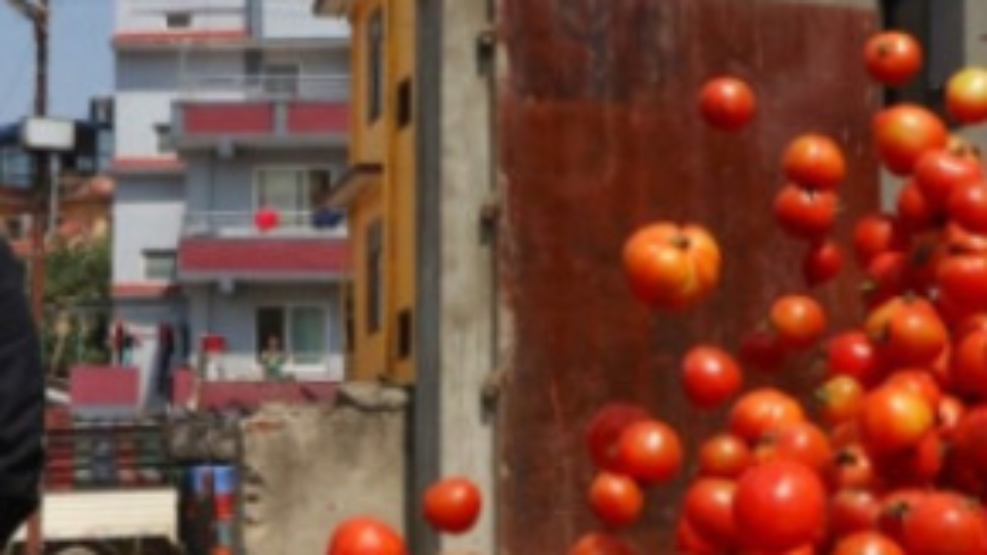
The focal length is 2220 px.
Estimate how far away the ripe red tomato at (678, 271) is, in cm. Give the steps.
Edges: (622, 265), (723, 265)
Actual span: about 12.2 cm
Span in the image = 723 - 622 = 101 px
Depth = focal length * actual span / span in the image = 2220 * 12.2 / 101 = 268.2 cm
